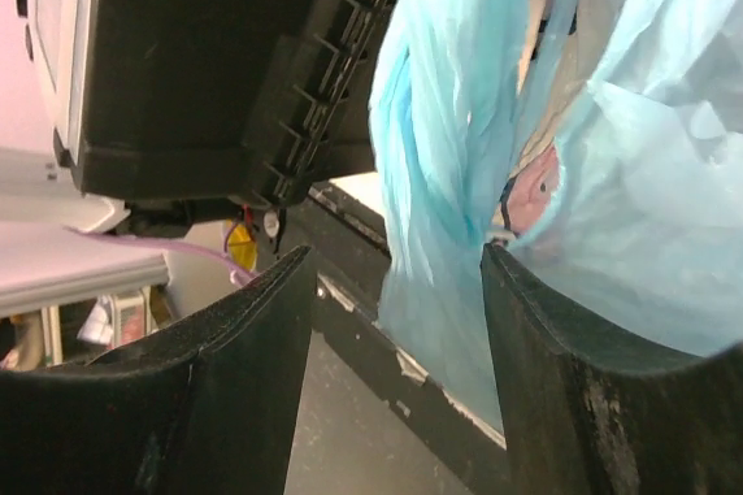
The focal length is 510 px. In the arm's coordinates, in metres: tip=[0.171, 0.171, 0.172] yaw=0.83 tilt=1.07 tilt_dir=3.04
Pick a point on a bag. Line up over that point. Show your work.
Bag: pixel (443, 170)
Going straight down, the gripper lands at: (412, 250)
Gap right in the picture ≈ 0.012 m
Gap up in the picture ≈ 0.024 m
Picture right, in the arm's axes = (cos(yaw), sin(yaw)) = (cos(0.83), sin(0.83)) = (0.675, 0.738)
Picture up, in the arm's axes = (-sin(yaw), cos(yaw)) = (-0.738, 0.675)
Move = gap right * picture right + gap up * picture up = 0.012 * (0.675, 0.738) + 0.024 * (-0.738, 0.675) = (-0.010, 0.025) m
Goal = tip + move = (0.171, 0.171) + (-0.010, 0.025) = (0.161, 0.196) m
Distance to move = sqrt((-0.010)^2 + 0.025^2) = 0.027 m
Lined up before the move (within 0.02 m)? 0.027 >= 0.02, so no
